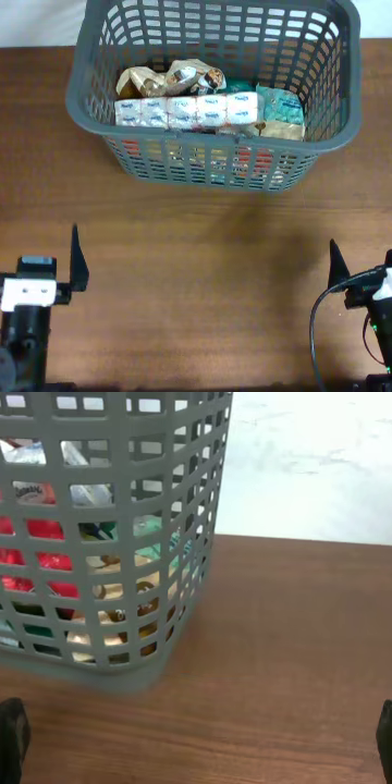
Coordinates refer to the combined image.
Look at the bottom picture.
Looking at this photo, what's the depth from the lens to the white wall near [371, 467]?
53.4 centimetres
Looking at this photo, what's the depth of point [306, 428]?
51.8 centimetres
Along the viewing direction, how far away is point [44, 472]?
18.4 centimetres
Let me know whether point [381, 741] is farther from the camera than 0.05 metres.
Yes
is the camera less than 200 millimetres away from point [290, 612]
No
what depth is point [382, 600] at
44.5 centimetres
